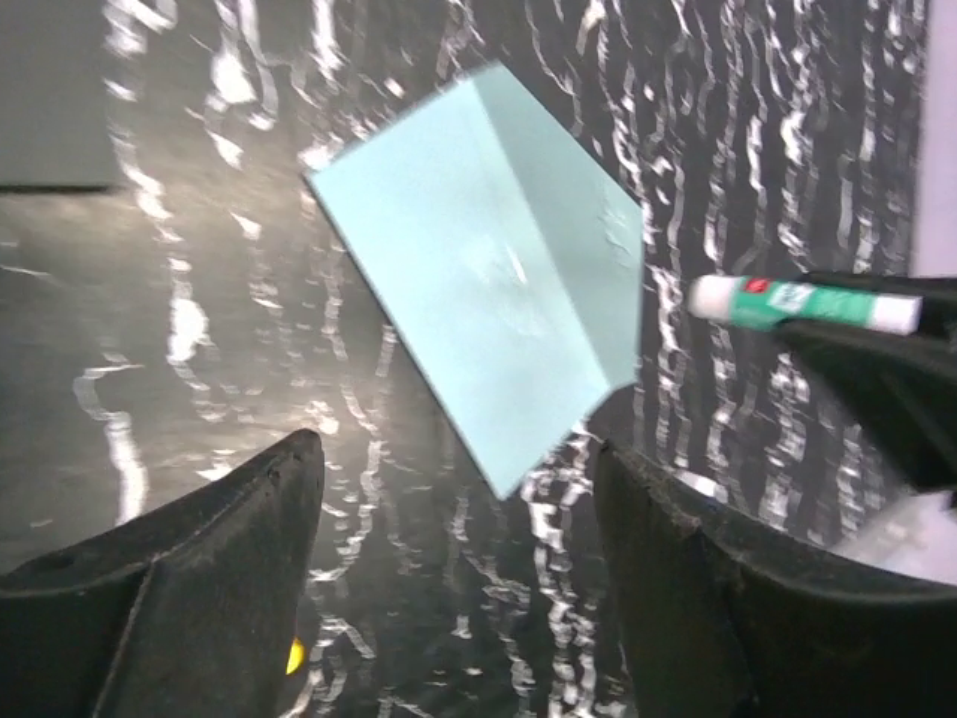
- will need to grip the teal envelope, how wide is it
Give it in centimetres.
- I'd put it at 15 centimeters.
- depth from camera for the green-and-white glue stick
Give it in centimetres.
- Somewhere near 25 centimeters.
